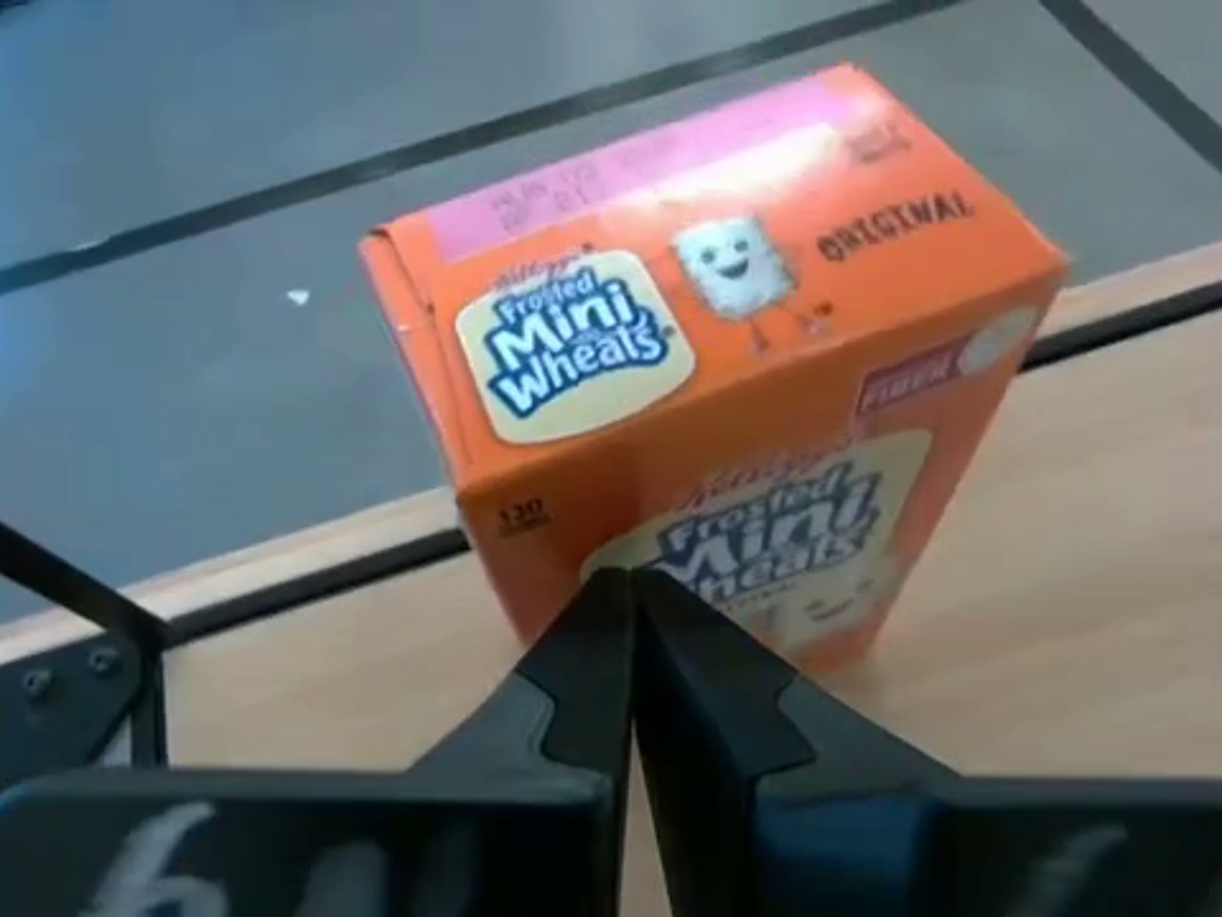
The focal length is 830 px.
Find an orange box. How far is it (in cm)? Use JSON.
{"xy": [714, 317], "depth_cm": 8.4}
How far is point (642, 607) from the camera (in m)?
0.092
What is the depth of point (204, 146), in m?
1.731
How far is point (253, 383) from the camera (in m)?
1.403
